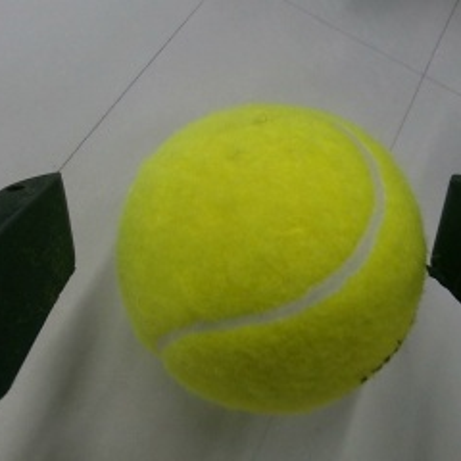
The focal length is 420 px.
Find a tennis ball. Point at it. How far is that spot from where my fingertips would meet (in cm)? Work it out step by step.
Where the fingertips would meet: pixel (244, 212), depth ~ 10.8 cm
Tennis ball: pixel (269, 244), depth ~ 6.5 cm
Forward = object depth - fingertip depth = 6.5 - 10.8 = -4.3 cm
Right of the fingertips ~ 0.2 cm
Down from the fingertips ~ 0.7 cm
Straight-line distance = sqrt(forward**2 + right**2 + down**2) = sqrt((-4.3)**2 + 0.2**2 + 0.7**2) = 4.4 cm
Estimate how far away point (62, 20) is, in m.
0.152
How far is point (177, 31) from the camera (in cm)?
15.9
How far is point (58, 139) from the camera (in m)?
0.135
